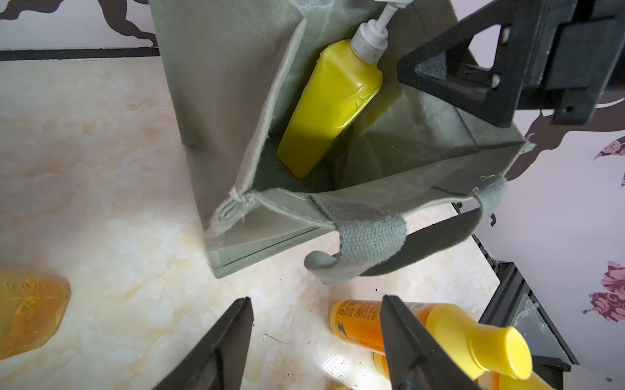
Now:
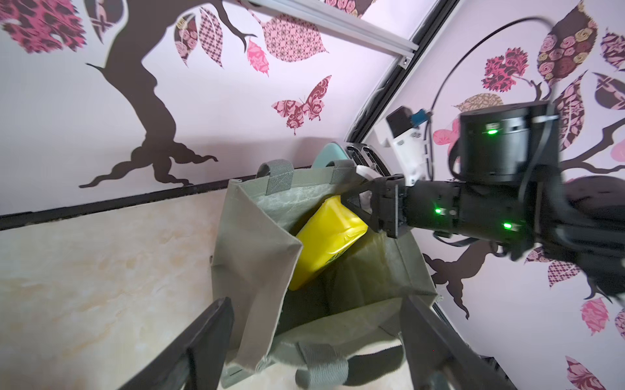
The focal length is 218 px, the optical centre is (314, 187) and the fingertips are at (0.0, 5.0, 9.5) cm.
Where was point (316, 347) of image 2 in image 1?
[343, 205]
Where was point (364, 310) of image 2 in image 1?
[401, 175]
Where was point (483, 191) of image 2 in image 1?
out of view
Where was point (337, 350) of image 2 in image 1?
[379, 209]
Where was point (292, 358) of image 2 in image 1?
[304, 210]
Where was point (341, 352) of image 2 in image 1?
[389, 210]
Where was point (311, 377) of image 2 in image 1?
[344, 241]
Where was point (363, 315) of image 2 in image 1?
[401, 180]
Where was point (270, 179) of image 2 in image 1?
out of view
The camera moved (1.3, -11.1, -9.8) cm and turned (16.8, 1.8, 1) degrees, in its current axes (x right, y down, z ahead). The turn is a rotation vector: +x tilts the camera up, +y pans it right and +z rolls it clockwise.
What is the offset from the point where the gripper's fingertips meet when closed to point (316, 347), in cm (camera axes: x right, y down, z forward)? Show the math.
In image 1: (343, 205)
Lens distortion: small, but non-square pixels can throw off triangulation
Estimated depth ≈ 22.1 cm
Right of the camera ≈ 0.2 cm
Down from the camera ≈ 15.2 cm
Offset = (right, down, depth) - fingertips = (0.2, 15.2, 22.1) - (0.0, 5.0, 9.5) = (0.2, 10.2, 12.6) cm
Between the fingers? no
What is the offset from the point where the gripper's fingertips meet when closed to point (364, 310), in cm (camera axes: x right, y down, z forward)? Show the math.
In image 1: (401, 175)
Lens distortion: small, but non-square pixels can throw off triangulation
Estimated depth ≈ 29.5 cm
Right of the camera ≈ 6.7 cm
Down from the camera ≈ 15.6 cm
Offset = (right, down, depth) - fingertips = (6.7, 15.6, 29.5) - (0.0, 5.0, 9.5) = (6.7, 10.6, 20.0) cm
Between the fingers? no
